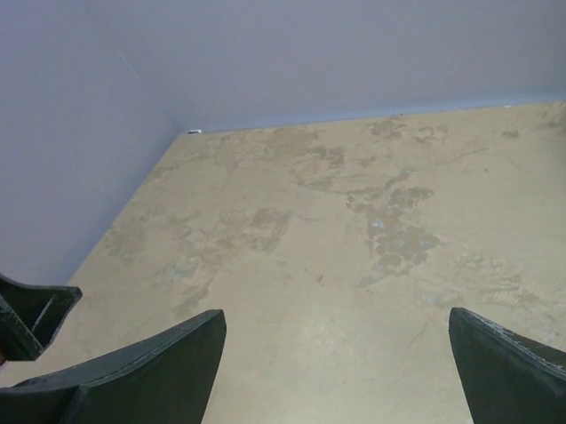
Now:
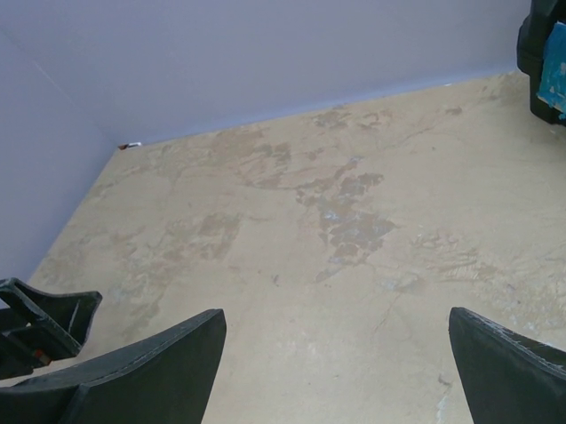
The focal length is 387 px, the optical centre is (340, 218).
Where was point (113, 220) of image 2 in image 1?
[171, 201]
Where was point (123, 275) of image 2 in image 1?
[177, 255]
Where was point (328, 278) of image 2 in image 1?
[370, 285]
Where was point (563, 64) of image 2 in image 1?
out of view
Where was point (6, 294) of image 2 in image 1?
moved
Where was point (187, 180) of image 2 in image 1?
[242, 173]
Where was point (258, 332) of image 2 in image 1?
[299, 327]
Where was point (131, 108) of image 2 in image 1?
[198, 97]
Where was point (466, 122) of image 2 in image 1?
[522, 147]
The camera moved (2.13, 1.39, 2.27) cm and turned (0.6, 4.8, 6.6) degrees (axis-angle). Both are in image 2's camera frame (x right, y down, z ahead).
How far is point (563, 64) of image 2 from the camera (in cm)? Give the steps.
Same point in image 1: out of view, so can't triangulate
Depth ~ 37.6 cm
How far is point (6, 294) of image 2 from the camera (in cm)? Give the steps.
Same point in image 1: it moved, so can't triangulate
Depth ~ 33.6 cm
